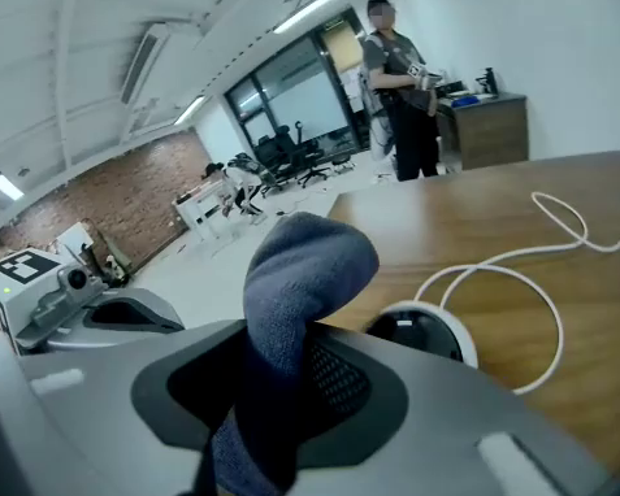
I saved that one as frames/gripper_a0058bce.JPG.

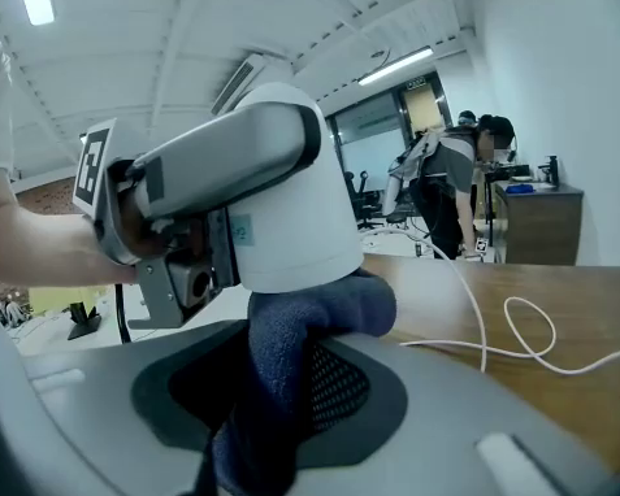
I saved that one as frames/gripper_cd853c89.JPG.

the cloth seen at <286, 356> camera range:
0.3 ft.
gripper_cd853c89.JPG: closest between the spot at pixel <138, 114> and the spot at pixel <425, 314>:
The spot at pixel <425, 314>.
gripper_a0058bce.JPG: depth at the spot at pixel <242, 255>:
7.2 ft.
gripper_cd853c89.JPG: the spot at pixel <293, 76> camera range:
7.5 ft.
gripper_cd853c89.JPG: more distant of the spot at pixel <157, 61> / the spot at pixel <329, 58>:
The spot at pixel <329, 58>.
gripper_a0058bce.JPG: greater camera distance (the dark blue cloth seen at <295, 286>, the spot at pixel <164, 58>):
The spot at pixel <164, 58>.
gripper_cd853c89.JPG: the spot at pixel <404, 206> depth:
12.8 ft.
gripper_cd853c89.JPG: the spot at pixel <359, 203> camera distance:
11.5 ft.
